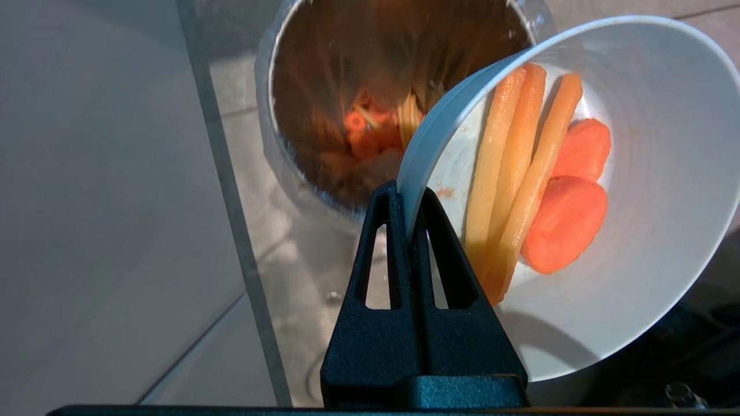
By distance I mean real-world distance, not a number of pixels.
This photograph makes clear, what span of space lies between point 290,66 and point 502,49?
0.544ft

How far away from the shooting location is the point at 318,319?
0.593 m

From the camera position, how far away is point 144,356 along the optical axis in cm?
29.0

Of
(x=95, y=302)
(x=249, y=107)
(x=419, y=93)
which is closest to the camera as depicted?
(x=95, y=302)

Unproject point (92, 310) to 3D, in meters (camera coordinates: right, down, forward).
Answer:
(-0.183, 0.063, 0.245)

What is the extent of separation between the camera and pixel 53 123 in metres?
0.235

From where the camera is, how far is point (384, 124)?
19.38 inches

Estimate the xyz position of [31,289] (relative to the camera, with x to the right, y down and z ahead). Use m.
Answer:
(-0.187, 0.041, 0.205)

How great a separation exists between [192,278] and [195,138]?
0.164 m

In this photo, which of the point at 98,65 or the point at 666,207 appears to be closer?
the point at 666,207

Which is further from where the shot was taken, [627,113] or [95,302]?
[95,302]

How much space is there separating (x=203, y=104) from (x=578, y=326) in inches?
20.94

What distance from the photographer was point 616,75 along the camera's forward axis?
0.133 m

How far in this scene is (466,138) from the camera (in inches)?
5.62

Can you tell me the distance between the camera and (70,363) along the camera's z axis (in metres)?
0.223

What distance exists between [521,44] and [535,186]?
7.12 inches

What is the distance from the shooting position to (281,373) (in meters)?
0.618
